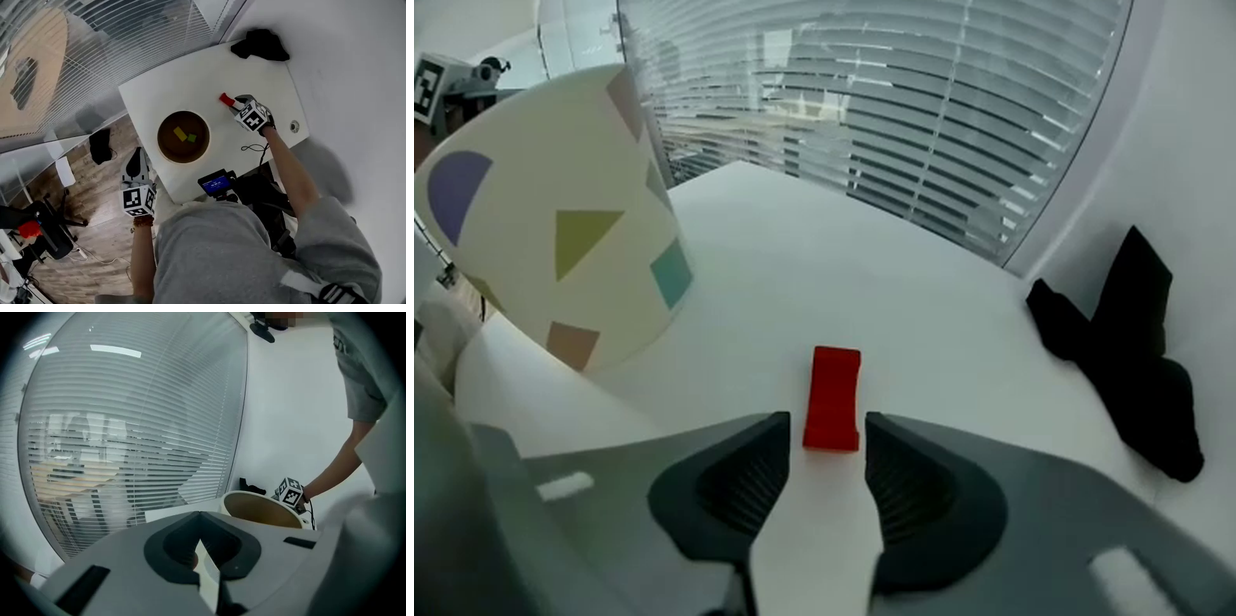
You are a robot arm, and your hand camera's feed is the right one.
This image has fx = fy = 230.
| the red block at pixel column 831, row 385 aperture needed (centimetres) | 3 |
